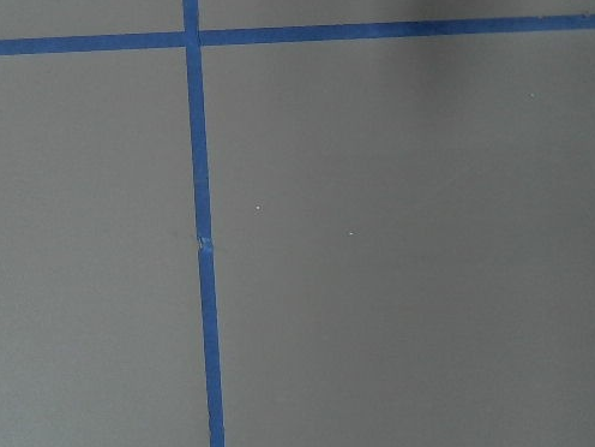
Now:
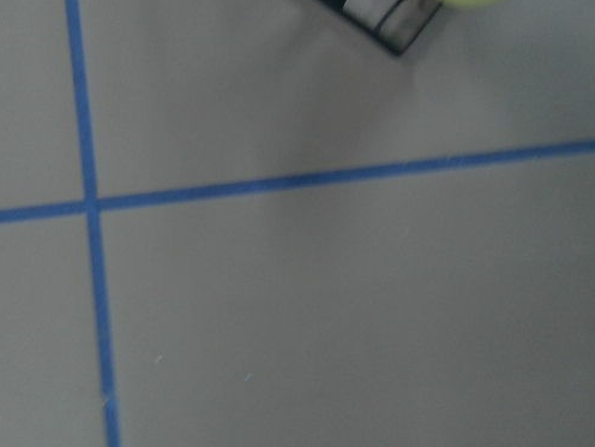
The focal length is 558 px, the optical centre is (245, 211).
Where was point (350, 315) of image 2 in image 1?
[461, 180]
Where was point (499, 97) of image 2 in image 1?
out of view
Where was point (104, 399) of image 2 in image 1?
[199, 245]
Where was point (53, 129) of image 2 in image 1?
out of view
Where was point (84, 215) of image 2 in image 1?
[183, 48]
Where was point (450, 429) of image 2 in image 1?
[552, 307]
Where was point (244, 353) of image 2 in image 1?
[344, 211]
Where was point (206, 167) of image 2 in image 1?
[320, 5]
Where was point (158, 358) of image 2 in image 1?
[255, 209]
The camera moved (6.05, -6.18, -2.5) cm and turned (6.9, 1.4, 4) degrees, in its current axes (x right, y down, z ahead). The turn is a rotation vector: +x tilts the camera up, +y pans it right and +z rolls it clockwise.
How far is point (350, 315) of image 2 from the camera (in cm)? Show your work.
In image 1: (461, 180)
Lens distortion: small
Without the rotation = (461, 180) rotated by (-6.9, -1.4, -4) degrees = (445, 233)
Disparity in x = 445 - 350 = 95 px
Pixels from centre = 445 - 245 = 200 px
Depth = (focal length · move right - pixels from centre · move ahead) / disparity = (558 · 6.05 - 200 · (-2.5)) / 95 = (3375.9 - (-500)) / 95 = 3875.9 / 95 = 40.8 cm
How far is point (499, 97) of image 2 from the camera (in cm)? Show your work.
In image 1: out of view, so can't triangulate
Depth by eye ≈ 42.8 cm
